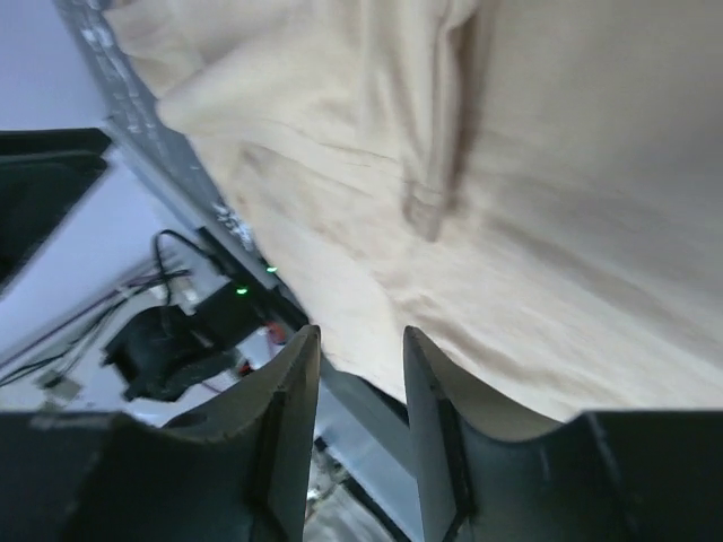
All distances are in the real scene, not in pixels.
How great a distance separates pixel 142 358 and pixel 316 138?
312 mm

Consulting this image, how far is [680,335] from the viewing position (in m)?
0.12

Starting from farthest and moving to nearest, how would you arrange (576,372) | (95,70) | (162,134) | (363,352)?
(95,70) > (162,134) > (363,352) > (576,372)

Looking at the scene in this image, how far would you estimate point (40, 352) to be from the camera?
2.326 ft

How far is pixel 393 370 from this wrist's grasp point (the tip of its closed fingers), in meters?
0.18

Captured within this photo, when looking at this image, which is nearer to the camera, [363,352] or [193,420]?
[193,420]

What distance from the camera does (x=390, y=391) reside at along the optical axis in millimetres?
352

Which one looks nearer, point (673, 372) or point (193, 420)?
point (193, 420)

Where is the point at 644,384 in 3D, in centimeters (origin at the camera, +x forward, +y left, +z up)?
(14.7, -9.3, -3.6)

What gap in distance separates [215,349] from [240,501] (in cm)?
41.1

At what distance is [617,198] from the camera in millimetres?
114

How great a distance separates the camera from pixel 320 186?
23.0 centimetres

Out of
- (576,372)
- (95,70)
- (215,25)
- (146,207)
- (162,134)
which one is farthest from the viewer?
(146,207)

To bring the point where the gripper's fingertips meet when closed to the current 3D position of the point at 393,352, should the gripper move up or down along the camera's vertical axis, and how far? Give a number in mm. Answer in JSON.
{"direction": "down", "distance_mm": 32}

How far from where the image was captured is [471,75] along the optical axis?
4.90 inches

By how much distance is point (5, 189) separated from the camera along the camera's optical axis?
0.680 ft

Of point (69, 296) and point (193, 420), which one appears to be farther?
point (69, 296)

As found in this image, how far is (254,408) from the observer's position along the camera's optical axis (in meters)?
0.08

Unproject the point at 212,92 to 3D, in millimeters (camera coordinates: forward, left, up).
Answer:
(197, 69, 82)

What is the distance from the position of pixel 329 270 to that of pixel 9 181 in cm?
17.3

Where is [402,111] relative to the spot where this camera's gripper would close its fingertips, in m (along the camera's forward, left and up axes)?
(0.003, -0.014, 0.076)

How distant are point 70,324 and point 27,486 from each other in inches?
32.70

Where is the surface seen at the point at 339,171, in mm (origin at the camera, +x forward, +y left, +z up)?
(208, 12, 49)

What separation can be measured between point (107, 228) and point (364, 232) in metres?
0.59

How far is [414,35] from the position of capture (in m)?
0.13

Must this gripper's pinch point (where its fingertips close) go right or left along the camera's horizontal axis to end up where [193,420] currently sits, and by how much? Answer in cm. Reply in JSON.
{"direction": "left", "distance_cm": 2.5}

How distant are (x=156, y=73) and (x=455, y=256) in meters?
0.22
